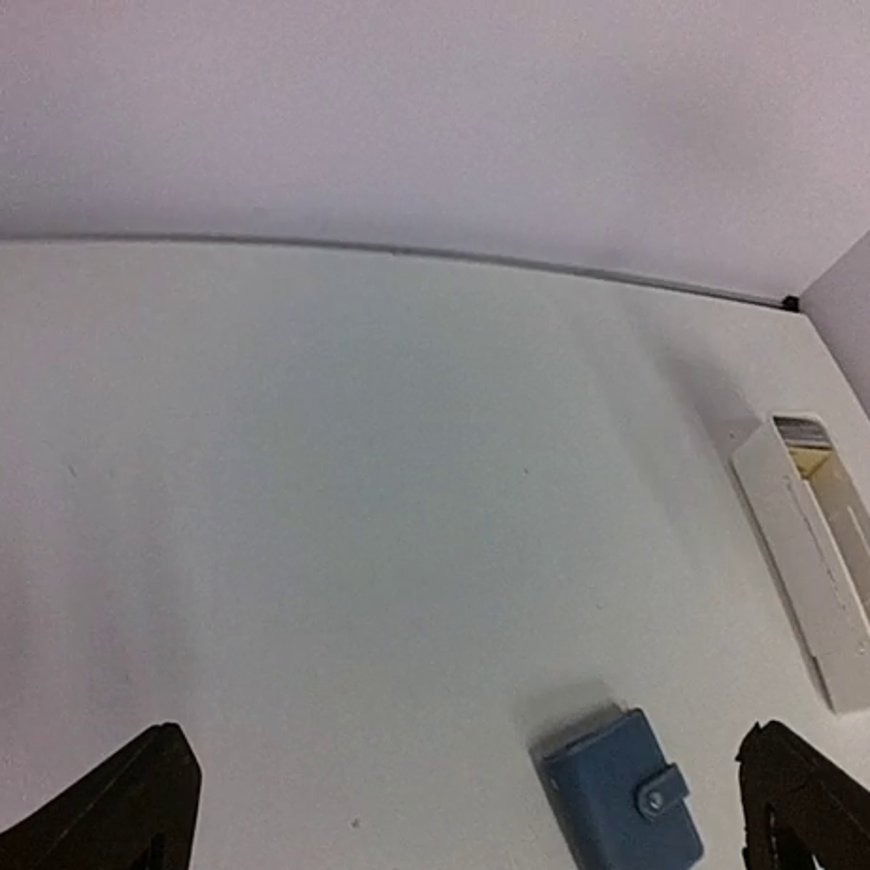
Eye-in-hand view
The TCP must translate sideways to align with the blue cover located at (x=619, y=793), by 8.4 cm right.
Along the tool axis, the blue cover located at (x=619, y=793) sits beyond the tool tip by 13.4 cm.
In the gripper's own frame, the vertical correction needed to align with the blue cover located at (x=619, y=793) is 21.5 cm down.
